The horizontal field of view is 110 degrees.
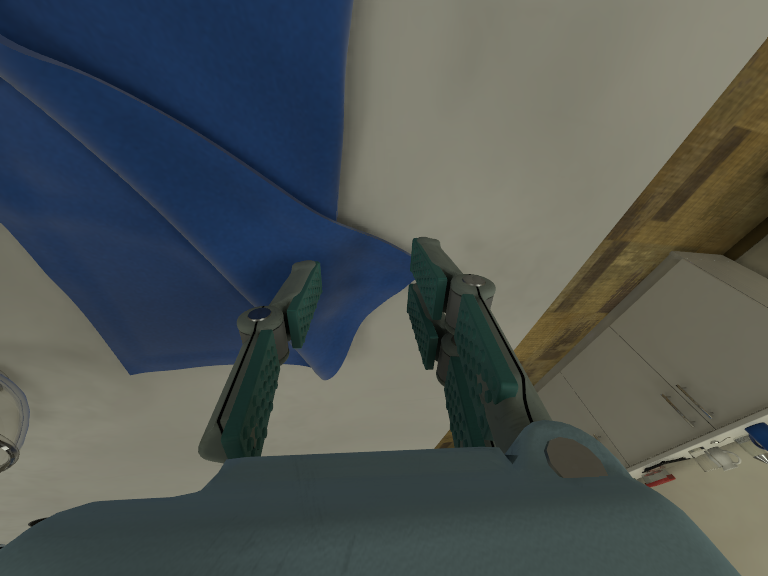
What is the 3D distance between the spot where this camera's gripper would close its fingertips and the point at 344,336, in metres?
0.114

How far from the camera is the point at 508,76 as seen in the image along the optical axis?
0.466ft

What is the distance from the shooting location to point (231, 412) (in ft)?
0.199

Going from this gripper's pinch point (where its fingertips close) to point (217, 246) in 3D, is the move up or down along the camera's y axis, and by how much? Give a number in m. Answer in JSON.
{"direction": "up", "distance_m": 0.025}

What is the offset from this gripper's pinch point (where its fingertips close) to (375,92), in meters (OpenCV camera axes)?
(0.004, -0.101, 0.006)

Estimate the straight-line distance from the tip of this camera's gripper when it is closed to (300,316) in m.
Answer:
0.037

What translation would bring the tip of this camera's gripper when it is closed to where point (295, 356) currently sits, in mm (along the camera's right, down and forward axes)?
(-76, 64, 129)

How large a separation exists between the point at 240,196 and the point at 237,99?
44mm

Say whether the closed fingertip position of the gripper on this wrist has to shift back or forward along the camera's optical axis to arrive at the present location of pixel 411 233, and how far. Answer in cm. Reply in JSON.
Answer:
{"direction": "forward", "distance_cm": 6.6}

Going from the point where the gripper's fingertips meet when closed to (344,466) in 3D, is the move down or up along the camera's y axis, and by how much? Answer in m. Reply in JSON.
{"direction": "down", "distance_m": 0.024}

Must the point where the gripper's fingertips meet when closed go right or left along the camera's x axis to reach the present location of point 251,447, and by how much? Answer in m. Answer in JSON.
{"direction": "left", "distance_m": 0.021}

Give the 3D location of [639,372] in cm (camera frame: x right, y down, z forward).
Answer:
(147.6, 48.8, 155.9)

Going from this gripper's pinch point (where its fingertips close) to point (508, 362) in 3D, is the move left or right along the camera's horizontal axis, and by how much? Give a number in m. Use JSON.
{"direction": "right", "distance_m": 0.036}

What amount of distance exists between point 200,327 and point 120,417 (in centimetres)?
18.0

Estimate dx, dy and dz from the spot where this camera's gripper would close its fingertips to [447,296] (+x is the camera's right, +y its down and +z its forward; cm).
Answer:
(3.3, 0.1, -2.5)

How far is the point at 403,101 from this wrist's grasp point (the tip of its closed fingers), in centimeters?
10.2

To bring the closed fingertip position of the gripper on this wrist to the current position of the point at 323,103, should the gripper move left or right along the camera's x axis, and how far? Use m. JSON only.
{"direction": "left", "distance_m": 0.019}

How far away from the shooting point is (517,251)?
0.742 feet

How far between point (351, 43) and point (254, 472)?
161mm

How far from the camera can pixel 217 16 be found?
103 millimetres
